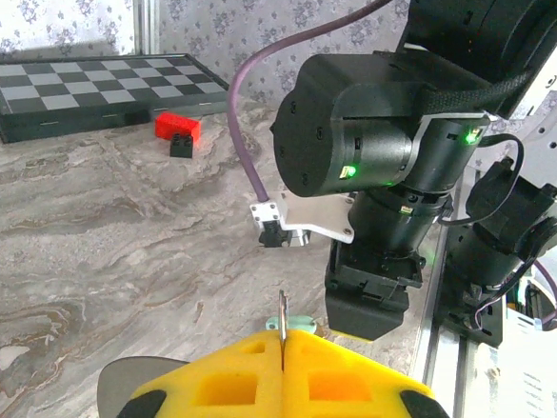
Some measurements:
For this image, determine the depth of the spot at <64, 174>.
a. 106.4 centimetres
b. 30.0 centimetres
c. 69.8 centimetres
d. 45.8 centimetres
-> d.
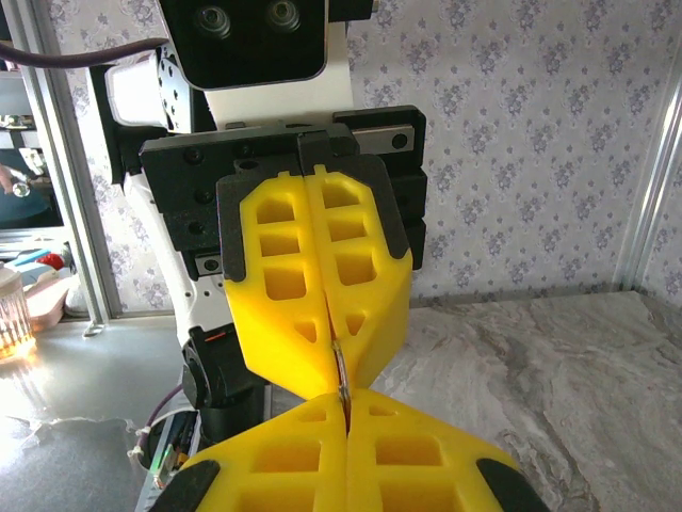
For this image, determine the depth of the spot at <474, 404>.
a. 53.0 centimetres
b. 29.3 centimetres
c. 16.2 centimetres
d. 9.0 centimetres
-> a.
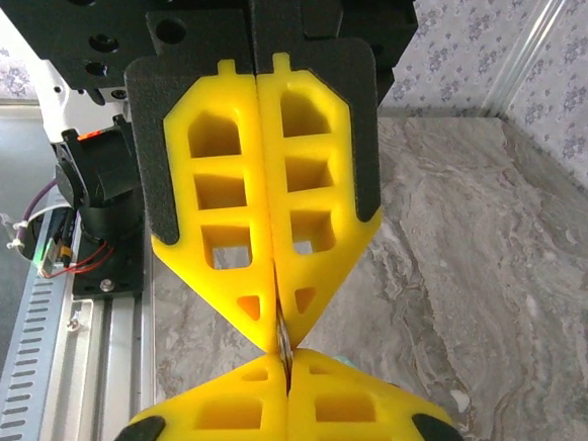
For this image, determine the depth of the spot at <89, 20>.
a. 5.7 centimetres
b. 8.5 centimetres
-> b.
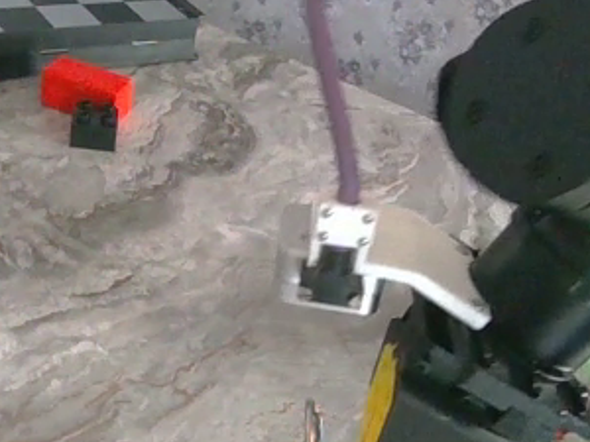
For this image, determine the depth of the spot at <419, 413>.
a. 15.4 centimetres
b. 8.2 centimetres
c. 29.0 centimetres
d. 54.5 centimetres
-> c.
